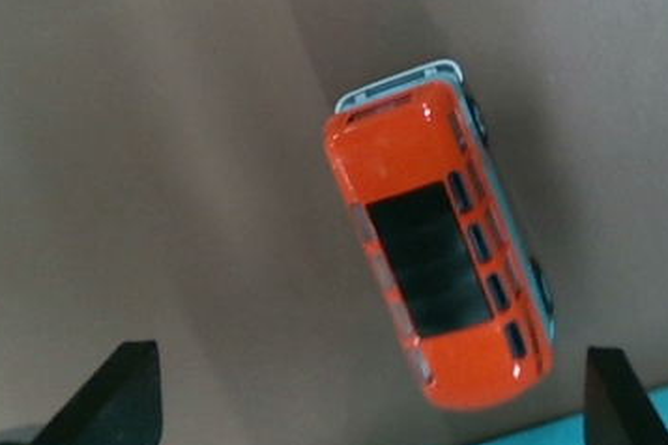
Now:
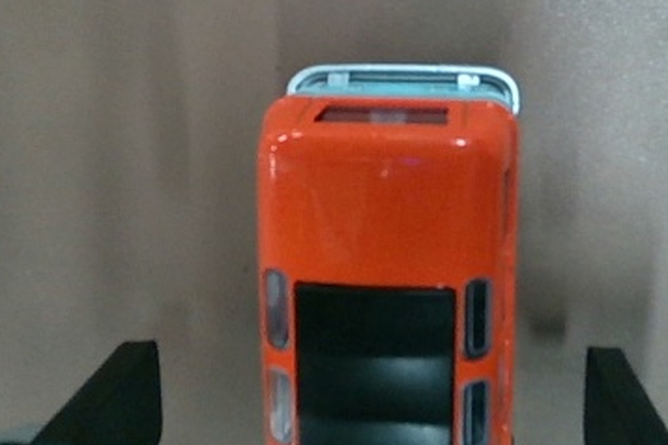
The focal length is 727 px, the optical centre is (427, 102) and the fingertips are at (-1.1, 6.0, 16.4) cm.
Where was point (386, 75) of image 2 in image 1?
[384, 85]
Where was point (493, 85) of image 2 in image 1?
[444, 69]
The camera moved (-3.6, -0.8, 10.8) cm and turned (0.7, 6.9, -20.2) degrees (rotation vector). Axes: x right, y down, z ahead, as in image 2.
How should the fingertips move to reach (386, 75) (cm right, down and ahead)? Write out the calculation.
Same point in image 1: (384, 85)
Lens distortion: small
Corrected for the turn = (384, 85) rotated by (-0.7, -6.9, 20.2) degrees = (304, 64)
Shift in x = 304 - 386 = -82 px
Pixels from centre = 304 - 427 = -123 px
Depth = (focal length × move right - pixels from centre × move ahead) / shift = (727 × (-3.6) - (-123) × 10.8) / (-82) = (-2617.2 - (-1328.4)) / (-82) = -1288.8 / (-82) = 15.7 cm
Right of the camera = (x - centre x) × depth / focal length = (386 - 427) × 15.7 / 727 = -0.9 cm
Down from the camera = (y - centre y) × depth / focal length = (75 - 102) × 15.7 / 727 = -0.6 cm
Offset = (right, down, depth) - fingertips = (-0.9, -0.6, 15.7) - (-1.1, 6.0, 16.4) = (0.2, -6.6, -0.7) cm
Between the fingers? no
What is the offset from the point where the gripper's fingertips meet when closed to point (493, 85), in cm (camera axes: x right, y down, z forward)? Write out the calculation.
Same point in image 1: (444, 69)
Lens distortion: small
Corrected for the turn = (444, 69) rotated by (-0.7, -6.9, 20.2) degrees = (367, 70)
Shift in x = 367 - 493 = -126 px
Pixels from centre = 367 - 427 = -60 px
Depth = (focal length × move right - pixels from centre × move ahead) / shift = (727 × (-3.6) - (-60) × 10.8) / (-126) = (-2617.2 - (-648)) / (-126) = -1969.2 / (-126) = 15.6 cm
Right of the camera = (x - centre x) × depth / focal length = (493 - 427) × 15.6 / 727 = 1.4 cm
Down from the camera = (y - centre y) × depth / focal length = (85 - 102) × 15.6 / 727 = -0.4 cm
Offset = (right, down, depth) - fingertips = (1.4, -0.4, 15.6) - (-1.1, 6.0, 16.4) = (2.5, -6.4, -0.8) cm
Between the fingers? no
